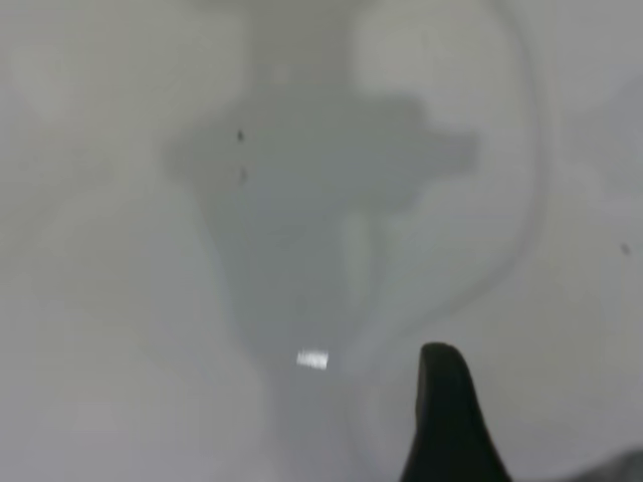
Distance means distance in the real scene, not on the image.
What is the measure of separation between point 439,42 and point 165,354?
22.5 centimetres

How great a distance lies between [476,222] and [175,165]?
0.160 meters

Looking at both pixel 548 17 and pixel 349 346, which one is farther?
pixel 349 346

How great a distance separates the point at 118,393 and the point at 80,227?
10.4cm

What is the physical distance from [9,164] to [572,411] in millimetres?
344

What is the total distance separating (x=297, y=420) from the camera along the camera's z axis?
374 millimetres

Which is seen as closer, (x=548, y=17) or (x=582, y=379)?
(x=548, y=17)

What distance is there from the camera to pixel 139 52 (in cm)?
29.5

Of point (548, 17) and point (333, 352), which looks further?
point (333, 352)

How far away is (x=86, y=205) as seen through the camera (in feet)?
1.058

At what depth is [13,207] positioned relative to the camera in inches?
12.69

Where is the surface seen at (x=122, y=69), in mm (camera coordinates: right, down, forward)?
(-99, -86, 298)

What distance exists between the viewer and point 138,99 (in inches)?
11.94

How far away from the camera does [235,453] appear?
382mm

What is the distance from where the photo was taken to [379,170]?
0.318m

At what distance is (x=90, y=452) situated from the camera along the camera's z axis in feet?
1.243

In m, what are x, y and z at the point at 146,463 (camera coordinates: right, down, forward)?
(-0.112, 0.133, 0.383)

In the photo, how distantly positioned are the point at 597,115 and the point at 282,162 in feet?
0.520

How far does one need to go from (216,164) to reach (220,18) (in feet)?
0.229

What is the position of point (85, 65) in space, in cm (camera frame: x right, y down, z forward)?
(-11.6, -8.8, 29.7)

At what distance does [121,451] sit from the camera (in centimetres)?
37.9
